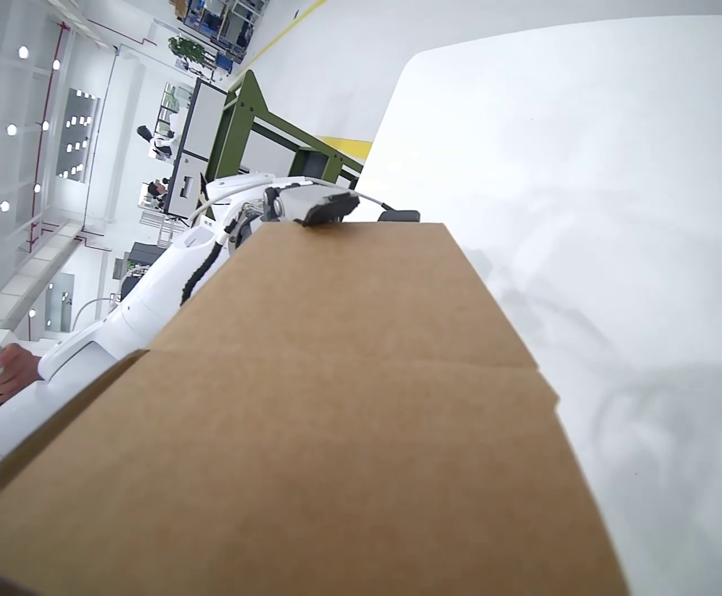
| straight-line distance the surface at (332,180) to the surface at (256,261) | 90.2cm. |
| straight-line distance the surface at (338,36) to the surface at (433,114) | 272.3cm. |
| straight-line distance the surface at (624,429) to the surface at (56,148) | 770.0cm. |
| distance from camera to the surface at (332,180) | 92.4cm. |
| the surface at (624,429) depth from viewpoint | 17.8cm. |
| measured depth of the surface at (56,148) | 462.9cm. |
